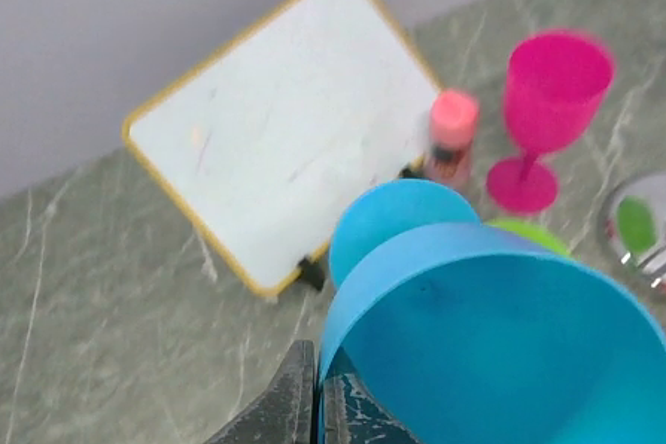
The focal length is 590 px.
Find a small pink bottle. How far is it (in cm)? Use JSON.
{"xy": [455, 113], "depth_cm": 50.9}
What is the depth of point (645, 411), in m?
0.135
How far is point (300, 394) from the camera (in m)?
0.106
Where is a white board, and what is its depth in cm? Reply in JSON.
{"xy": [306, 113], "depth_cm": 57.9}
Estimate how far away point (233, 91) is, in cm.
55.6
